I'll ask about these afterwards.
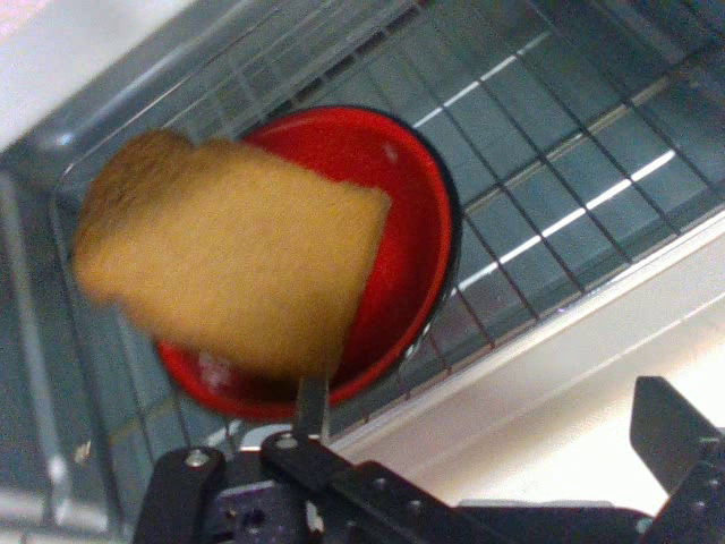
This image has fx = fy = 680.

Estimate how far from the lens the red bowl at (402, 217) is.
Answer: 32.8 cm
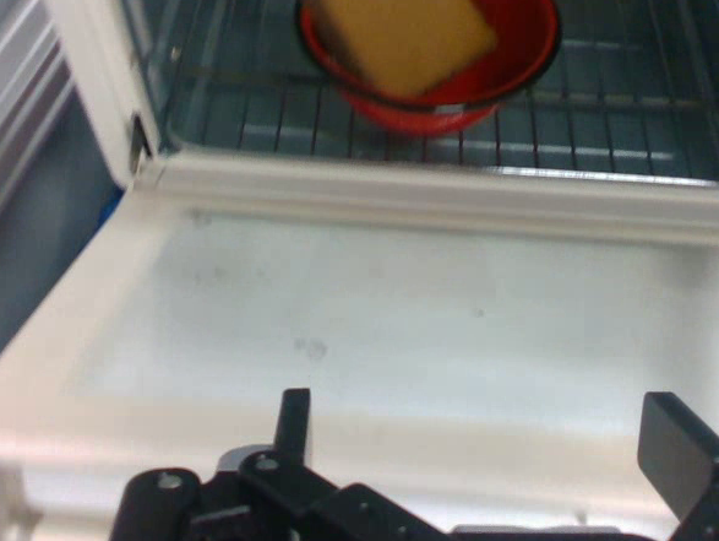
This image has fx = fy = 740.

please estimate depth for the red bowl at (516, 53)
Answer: 45.7 cm
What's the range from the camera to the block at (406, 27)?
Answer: 44.4 cm
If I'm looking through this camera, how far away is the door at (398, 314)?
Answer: 46.9 cm
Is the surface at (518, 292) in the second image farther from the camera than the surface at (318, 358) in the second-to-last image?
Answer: yep
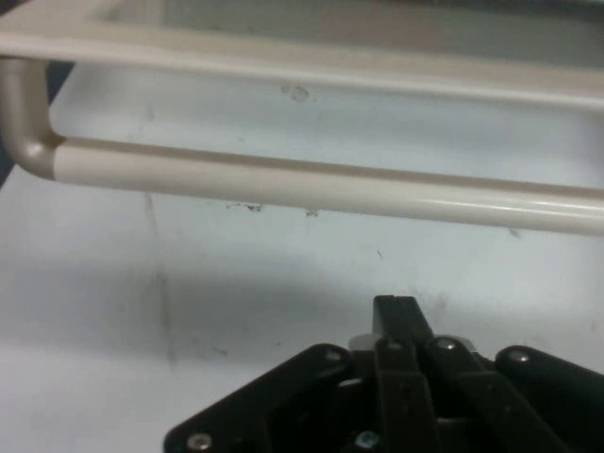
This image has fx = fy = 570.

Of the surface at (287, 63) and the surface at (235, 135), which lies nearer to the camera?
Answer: the surface at (287, 63)
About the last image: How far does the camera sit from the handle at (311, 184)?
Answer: 21.9 cm
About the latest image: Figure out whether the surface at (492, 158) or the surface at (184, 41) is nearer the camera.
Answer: the surface at (184, 41)
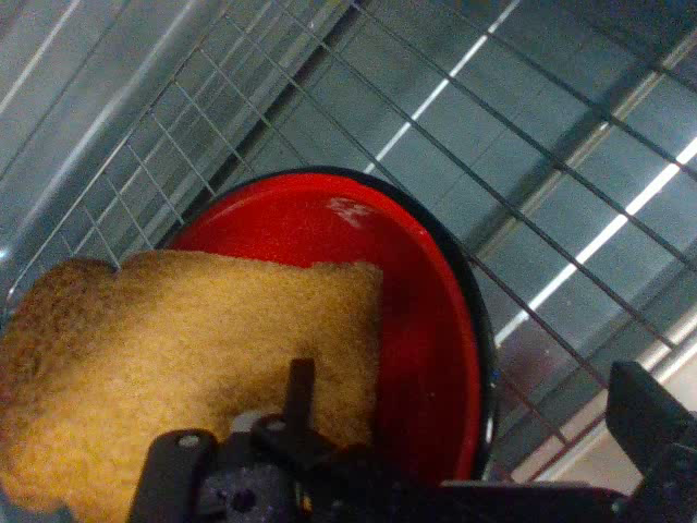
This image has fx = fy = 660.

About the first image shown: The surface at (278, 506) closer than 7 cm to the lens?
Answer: nope
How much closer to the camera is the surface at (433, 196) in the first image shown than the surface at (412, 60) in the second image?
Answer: 14.8 cm
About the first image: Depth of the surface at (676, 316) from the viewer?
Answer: 31.8 cm
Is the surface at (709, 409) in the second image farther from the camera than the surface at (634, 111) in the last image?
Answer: yep
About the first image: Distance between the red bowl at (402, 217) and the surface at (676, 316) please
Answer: 13.4 cm
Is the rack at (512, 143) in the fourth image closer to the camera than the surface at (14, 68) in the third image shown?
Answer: nope
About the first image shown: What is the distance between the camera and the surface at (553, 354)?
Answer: 32.6 cm
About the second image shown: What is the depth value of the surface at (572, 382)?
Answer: 44.6 cm
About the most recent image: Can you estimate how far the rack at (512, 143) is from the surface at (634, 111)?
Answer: 5.2 cm
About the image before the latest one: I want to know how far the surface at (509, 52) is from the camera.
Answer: 42.1 cm
